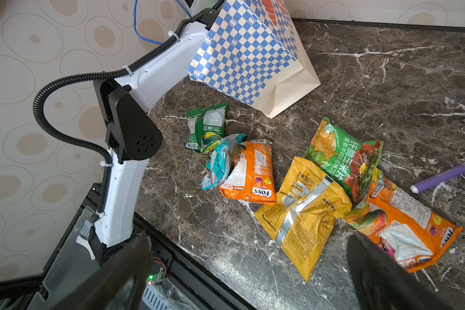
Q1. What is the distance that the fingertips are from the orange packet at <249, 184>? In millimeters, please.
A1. about 371 millimeters

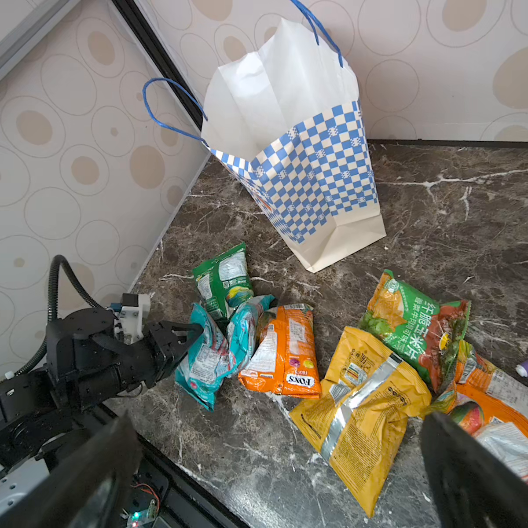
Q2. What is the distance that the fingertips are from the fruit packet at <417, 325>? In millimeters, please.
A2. about 392 millimeters

